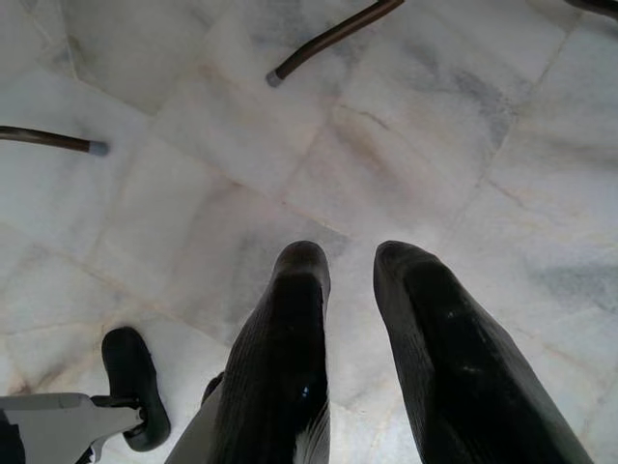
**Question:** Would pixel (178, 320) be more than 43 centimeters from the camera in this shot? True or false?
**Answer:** True.

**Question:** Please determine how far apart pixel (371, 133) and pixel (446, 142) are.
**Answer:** Roughly 13.1 centimeters in a straight line.

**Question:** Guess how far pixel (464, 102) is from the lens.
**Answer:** Looks like 68.1 centimeters.

